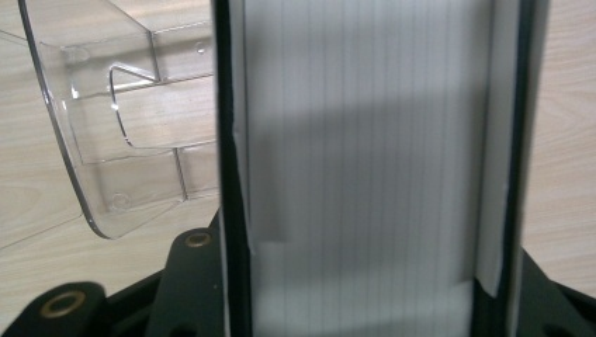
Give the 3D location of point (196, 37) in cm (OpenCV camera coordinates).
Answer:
(-8.4, -10.9, 25.1)

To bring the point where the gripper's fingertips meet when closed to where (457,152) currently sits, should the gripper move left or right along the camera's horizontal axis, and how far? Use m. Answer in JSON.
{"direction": "right", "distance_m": 0.021}

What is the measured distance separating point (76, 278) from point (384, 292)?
0.314 m

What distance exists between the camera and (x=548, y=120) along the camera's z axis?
0.268 meters

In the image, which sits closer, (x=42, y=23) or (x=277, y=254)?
(x=277, y=254)

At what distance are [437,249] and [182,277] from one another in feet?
0.174

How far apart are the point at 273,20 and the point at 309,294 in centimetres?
5.2

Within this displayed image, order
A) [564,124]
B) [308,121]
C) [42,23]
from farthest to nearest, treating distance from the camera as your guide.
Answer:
[564,124]
[42,23]
[308,121]

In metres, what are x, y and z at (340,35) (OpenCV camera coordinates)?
(0.008, -0.024, 0.054)

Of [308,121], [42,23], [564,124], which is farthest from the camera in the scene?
[564,124]

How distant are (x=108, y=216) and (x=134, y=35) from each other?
15.7 cm

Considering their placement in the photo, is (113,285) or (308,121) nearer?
(308,121)

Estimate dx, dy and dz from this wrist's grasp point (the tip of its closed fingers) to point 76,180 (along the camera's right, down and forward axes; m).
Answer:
(-0.110, -0.002, 0.024)

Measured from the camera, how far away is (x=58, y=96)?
0.830 feet

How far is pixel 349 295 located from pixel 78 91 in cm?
28.8

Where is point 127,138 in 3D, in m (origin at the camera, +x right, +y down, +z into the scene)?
(-0.147, -0.026, 0.260)

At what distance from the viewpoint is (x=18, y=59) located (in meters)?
0.248

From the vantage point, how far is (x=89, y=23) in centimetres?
24.6

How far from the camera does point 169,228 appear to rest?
0.271 meters

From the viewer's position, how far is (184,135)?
261 millimetres

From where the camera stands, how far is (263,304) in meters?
0.062

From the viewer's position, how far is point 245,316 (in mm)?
62

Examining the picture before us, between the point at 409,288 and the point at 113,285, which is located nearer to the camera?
the point at 409,288

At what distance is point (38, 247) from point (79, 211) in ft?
0.166

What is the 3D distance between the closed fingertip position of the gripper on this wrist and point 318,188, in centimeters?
5.6

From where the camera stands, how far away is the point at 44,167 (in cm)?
26.0

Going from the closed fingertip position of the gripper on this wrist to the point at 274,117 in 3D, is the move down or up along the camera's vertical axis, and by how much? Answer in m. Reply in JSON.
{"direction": "up", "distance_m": 0.017}
